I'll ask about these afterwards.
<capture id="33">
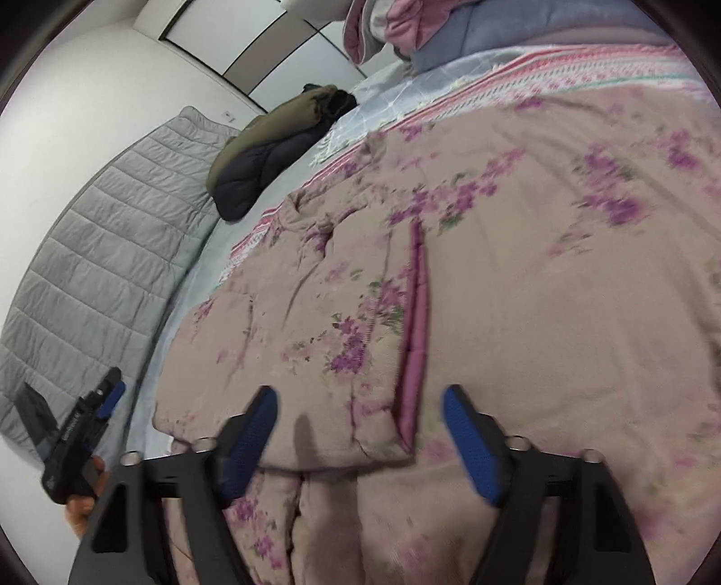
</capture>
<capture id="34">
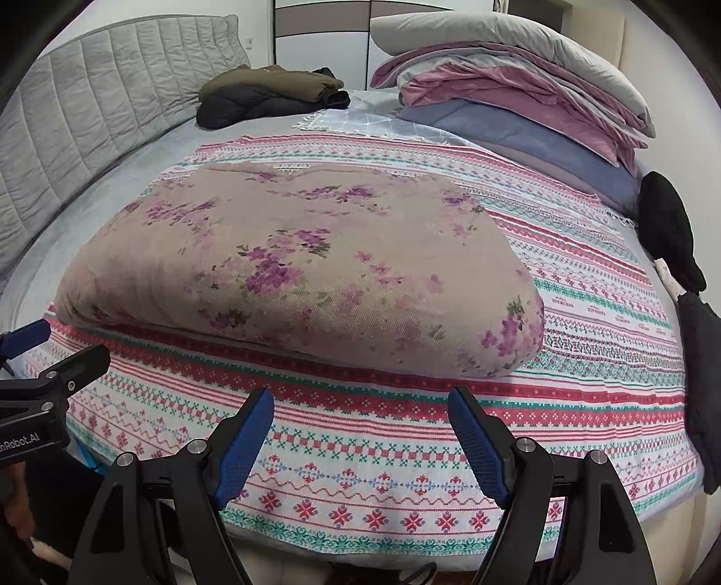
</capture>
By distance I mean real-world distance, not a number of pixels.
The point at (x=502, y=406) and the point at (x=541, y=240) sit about 307 millimeters from each other.
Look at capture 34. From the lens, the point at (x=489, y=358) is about 198 millimeters away.
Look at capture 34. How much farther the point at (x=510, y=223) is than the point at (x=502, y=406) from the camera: 165 millimeters.
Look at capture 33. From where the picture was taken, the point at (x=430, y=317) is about 154 millimeters away.
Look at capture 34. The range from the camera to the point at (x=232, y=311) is 204 millimeters.
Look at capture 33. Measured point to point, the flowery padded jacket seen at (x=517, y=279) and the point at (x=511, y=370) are 49 millimeters apart.
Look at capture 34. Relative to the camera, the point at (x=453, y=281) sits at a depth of 205 millimeters.
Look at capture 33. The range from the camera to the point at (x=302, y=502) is 135 millimeters.
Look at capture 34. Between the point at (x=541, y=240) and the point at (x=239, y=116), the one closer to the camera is the point at (x=541, y=240).
